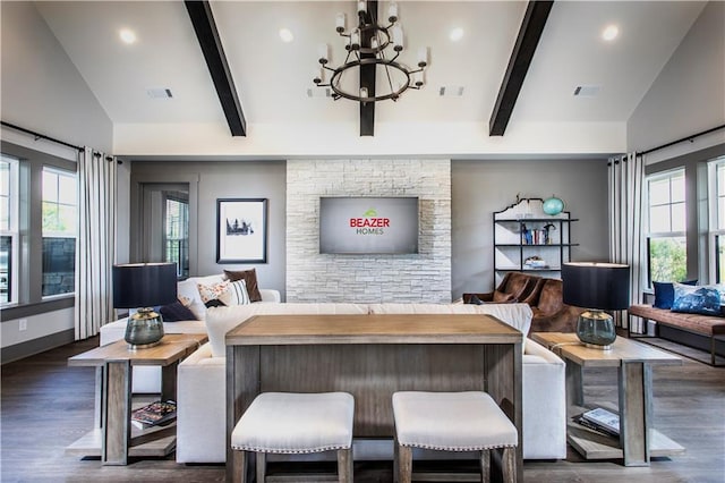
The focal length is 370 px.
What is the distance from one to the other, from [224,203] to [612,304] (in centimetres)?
542

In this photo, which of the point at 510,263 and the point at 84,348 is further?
the point at 510,263

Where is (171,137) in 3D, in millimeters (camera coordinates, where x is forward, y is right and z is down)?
(5539, -2863, -1554)

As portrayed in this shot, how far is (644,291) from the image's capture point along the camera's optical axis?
5.27 meters

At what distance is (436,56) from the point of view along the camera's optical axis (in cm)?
458

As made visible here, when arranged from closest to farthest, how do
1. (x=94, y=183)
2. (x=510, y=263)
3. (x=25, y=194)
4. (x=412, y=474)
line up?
(x=412, y=474) → (x=25, y=194) → (x=94, y=183) → (x=510, y=263)

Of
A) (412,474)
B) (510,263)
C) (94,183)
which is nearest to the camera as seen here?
(412,474)

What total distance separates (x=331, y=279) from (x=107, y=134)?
392 centimetres

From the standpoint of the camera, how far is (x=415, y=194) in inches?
228

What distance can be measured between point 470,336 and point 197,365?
1.46 meters

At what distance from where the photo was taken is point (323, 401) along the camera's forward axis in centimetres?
160

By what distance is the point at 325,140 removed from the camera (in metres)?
5.48

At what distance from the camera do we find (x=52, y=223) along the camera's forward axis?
4.64 meters

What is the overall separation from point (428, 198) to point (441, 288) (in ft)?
4.62

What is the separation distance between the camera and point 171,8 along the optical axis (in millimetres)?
4109

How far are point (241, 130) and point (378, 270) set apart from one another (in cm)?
290

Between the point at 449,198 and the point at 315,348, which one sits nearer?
the point at 315,348

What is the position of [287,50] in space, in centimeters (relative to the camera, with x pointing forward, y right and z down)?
(451, -92, -233)

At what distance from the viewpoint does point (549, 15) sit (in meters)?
4.18

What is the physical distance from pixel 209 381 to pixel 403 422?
3.72ft

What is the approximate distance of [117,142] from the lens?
554 cm

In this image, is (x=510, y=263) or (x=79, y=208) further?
(x=510, y=263)

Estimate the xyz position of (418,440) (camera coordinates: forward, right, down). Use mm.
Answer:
(1413, 215, 761)
